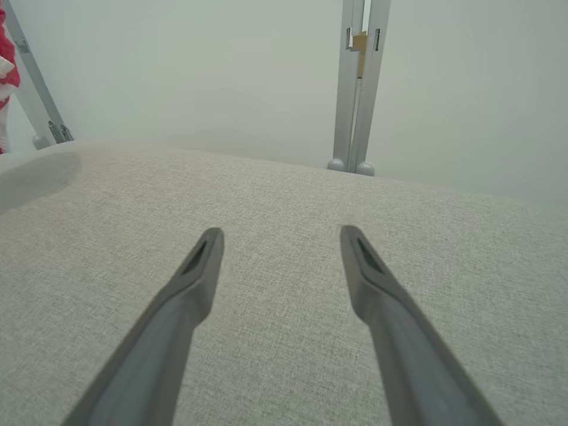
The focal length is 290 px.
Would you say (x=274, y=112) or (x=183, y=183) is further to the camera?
(x=274, y=112)

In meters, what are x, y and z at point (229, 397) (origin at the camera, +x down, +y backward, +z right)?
(0.108, -0.168, -0.032)

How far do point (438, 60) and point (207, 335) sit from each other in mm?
570

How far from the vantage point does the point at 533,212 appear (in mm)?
313

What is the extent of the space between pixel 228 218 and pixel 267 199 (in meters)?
0.052

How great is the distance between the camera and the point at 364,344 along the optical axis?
19.1cm

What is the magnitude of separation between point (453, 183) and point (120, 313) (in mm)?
643

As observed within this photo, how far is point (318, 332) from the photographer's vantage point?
0.650 feet

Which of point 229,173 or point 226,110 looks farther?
point 226,110

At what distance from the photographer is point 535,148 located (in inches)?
20.99

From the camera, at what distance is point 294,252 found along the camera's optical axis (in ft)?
0.845

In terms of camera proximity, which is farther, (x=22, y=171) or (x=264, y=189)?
(x=22, y=171)

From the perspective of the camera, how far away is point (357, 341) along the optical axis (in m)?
0.193

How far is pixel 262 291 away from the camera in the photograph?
22.4cm

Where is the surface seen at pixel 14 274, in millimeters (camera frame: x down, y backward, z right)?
(56, -246, -243)

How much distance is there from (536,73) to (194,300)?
2.089 feet

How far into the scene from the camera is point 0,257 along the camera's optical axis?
0.870 feet
